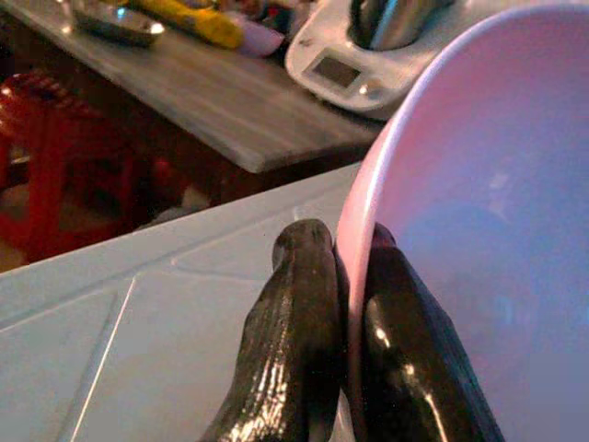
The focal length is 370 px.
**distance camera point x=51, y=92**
~88.8 centimetres

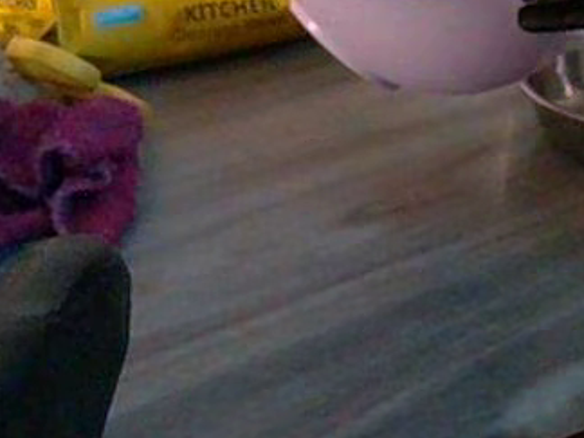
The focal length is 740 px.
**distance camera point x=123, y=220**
~26.3 centimetres

